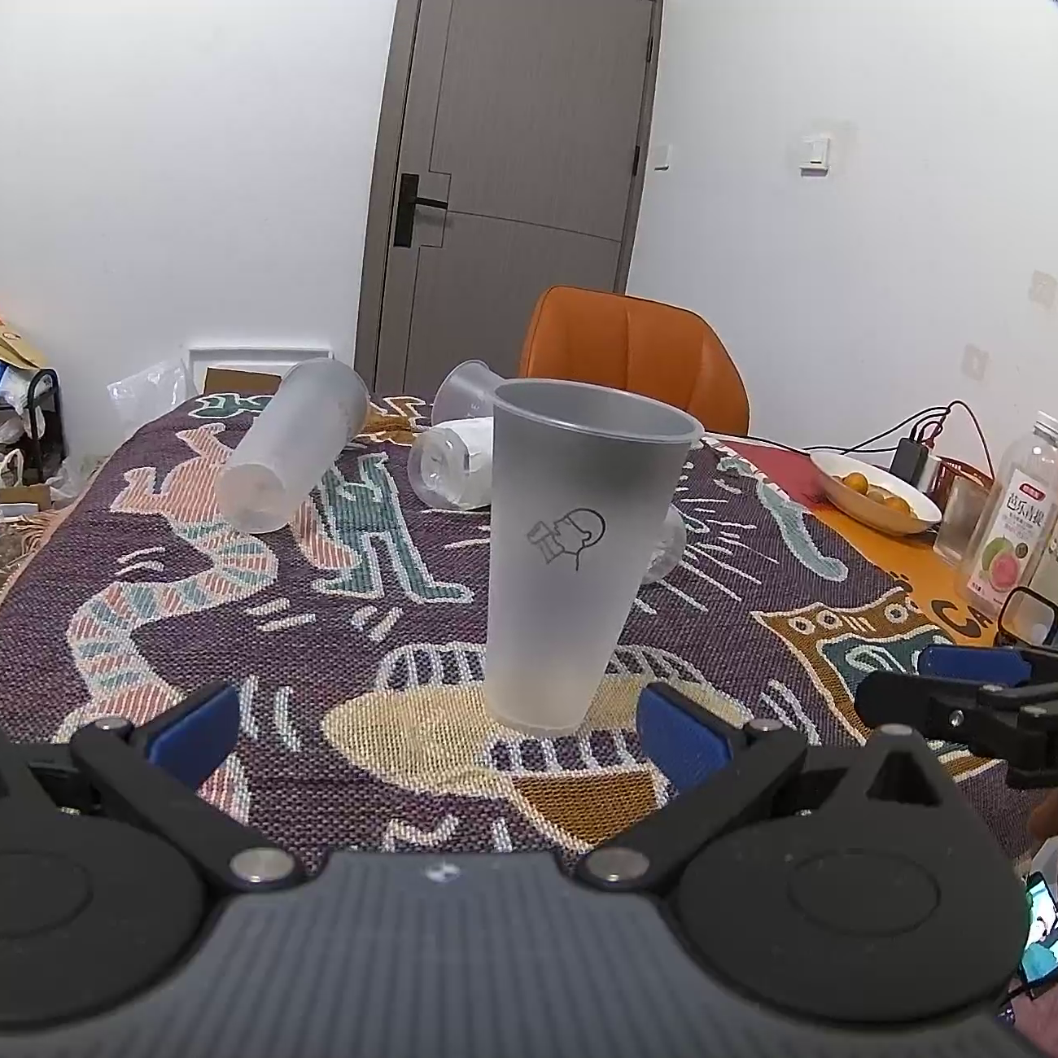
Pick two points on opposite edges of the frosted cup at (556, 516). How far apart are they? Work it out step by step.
True size: about 14.9 cm
Endpoints: (485, 697), (607, 389)
Size in pixels = sqrt((607 - 485)^2 + (697 - 389)^2) = 331 px
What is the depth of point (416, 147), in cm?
152.4
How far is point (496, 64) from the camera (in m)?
1.419
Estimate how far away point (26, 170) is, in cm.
125.3
